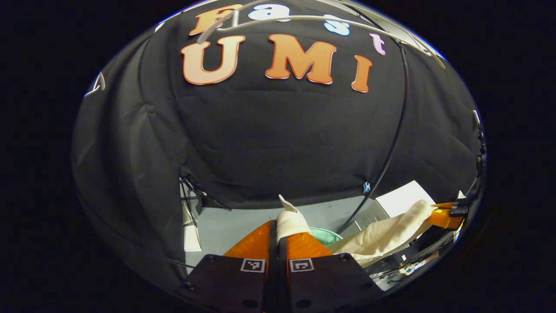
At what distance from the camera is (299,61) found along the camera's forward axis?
1.884 feet

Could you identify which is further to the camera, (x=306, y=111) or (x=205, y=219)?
(x=205, y=219)

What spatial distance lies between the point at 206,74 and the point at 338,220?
1.60 m

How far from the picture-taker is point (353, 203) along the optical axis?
49.48 inches

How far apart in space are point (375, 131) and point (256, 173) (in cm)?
105.7

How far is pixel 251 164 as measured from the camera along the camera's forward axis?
97.6 centimetres

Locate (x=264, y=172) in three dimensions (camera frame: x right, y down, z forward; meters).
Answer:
(-0.101, 0.127, 1.032)

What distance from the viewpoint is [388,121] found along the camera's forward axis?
0.88 metres

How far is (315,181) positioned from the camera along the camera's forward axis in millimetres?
1158

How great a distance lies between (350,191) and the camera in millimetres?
1316

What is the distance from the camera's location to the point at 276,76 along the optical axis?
62.5 cm

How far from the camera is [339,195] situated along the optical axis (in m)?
1.31

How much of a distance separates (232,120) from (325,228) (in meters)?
1.19

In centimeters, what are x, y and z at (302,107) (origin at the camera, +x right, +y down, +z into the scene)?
(14.3, -33.6, 76.2)

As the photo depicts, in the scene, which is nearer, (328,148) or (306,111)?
(306,111)

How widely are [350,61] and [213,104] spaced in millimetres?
894

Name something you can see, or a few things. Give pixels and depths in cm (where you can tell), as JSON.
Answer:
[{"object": "cloth", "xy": [382, 237]}, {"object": "white cabinet", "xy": [402, 198]}, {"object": "green hamper", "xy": [325, 237]}, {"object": "grey floor", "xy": [243, 221], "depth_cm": 106.4}]

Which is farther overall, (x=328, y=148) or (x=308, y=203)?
(x=308, y=203)
